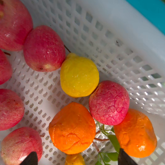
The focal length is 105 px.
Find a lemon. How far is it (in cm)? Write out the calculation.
Location: (79, 75)
Endpoints: (60, 71), (98, 84)
Size in the image = sqrt((98 - 60)^2 + (84 - 71)^2) = 40 px
Real size: about 5.0 cm
Distance = focal length * real size / size in the image = 105 * 5.0 / 40 = 13.1 cm
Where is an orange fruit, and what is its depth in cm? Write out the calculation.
Location: (71, 127)
Endpoints: (55, 146), (90, 113)
Size in the image = sqrt((90 - 55)^2 + (146 - 113)^2) = 48 px
Real size: about 6.2 cm
Distance = focal length * real size / size in the image = 105 * 6.2 / 48 = 13.6 cm
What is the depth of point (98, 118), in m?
0.139
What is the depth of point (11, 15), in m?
0.120
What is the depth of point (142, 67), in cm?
9.2
